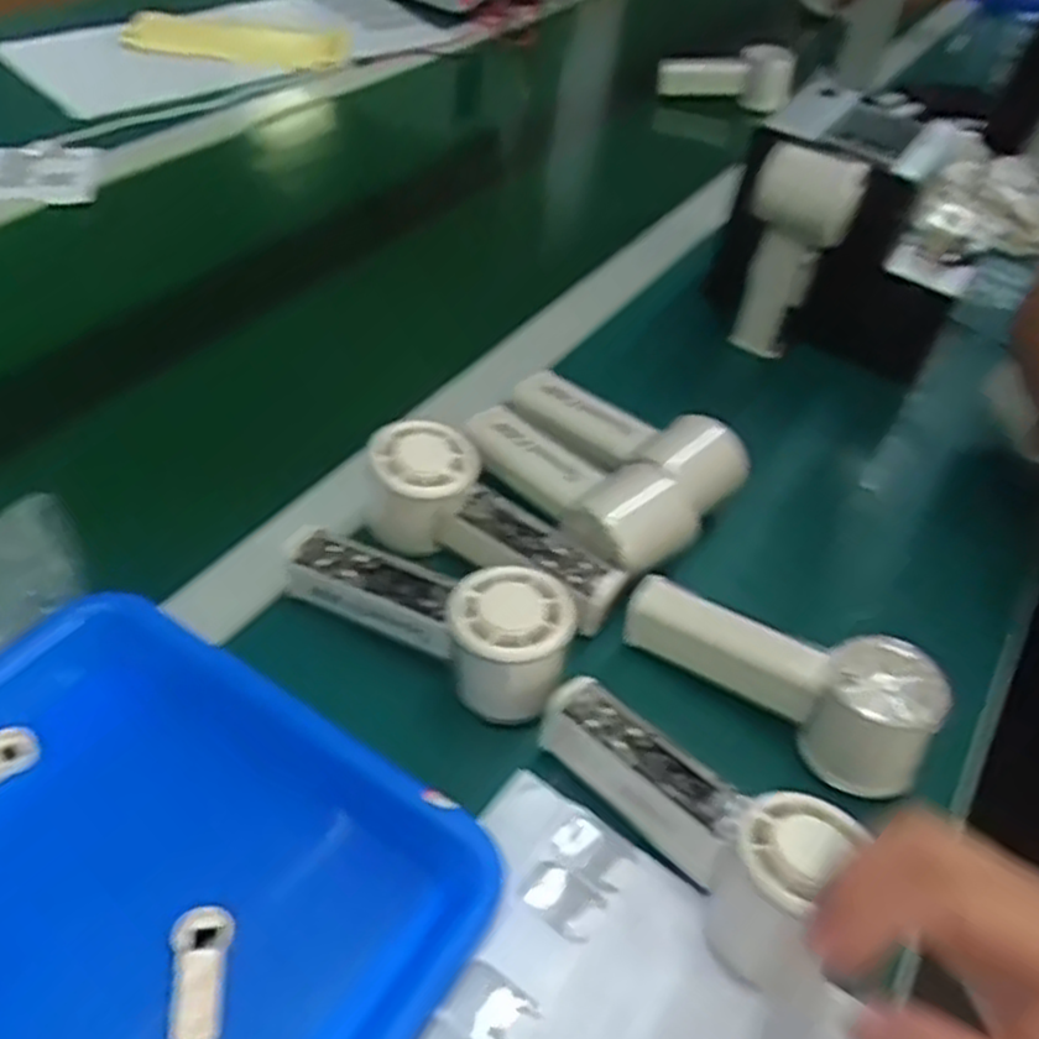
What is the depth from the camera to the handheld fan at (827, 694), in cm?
45.7
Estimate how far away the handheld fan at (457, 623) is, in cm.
46.6
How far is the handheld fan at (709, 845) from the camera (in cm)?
40.0
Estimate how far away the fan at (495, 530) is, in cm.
51.1
